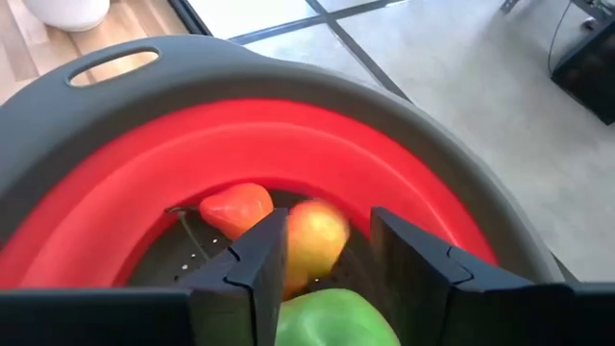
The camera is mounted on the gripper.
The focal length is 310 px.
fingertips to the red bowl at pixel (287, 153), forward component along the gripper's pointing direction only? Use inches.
2.2 in.
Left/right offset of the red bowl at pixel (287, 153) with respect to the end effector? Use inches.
Left by 0.7 in.
